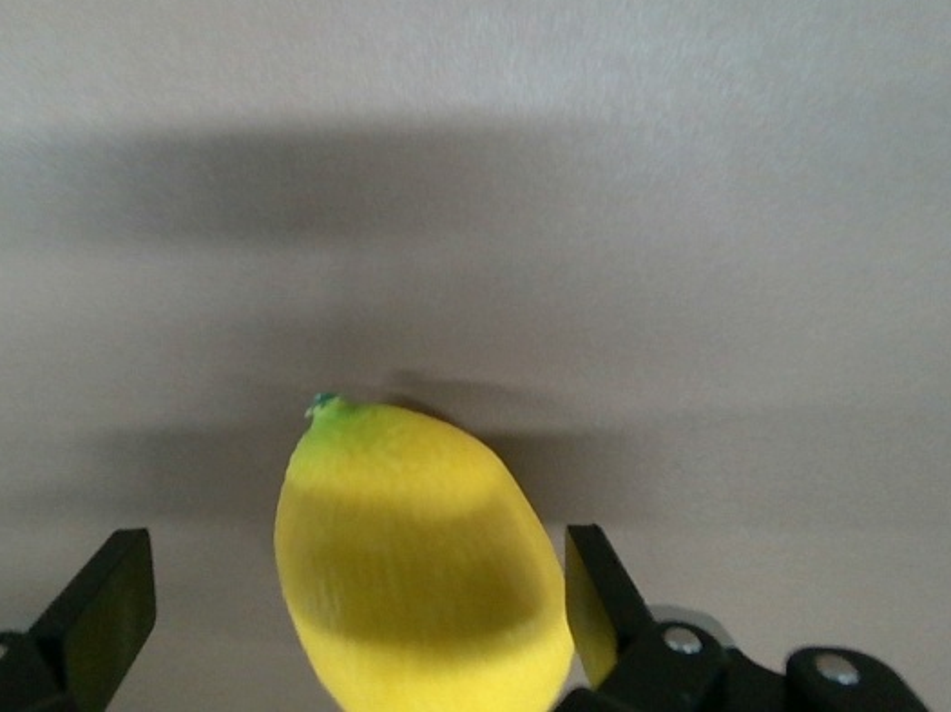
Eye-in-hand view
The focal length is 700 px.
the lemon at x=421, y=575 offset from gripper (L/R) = 1.4cm to the right.
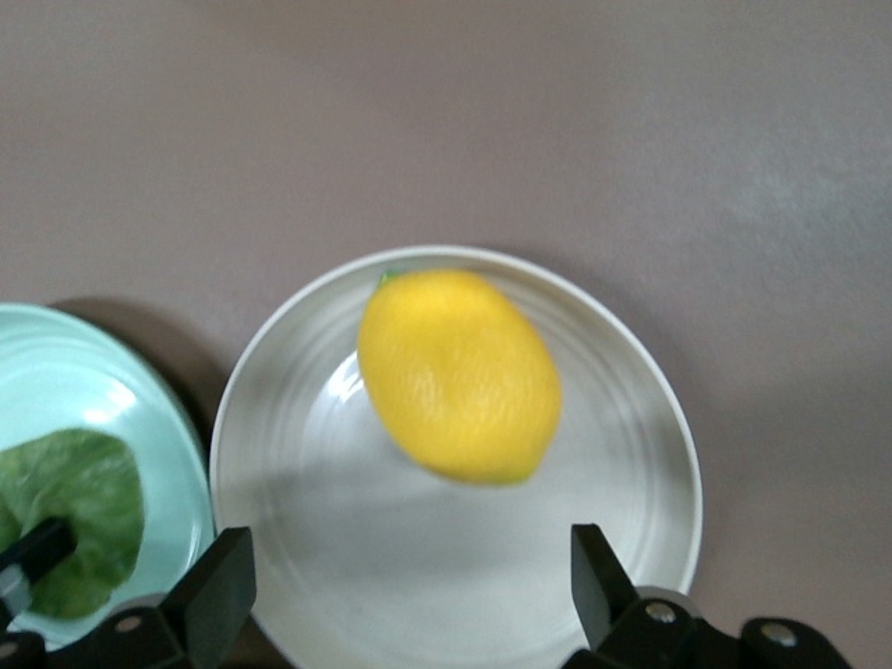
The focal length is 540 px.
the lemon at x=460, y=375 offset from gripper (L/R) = 1.4cm to the right.
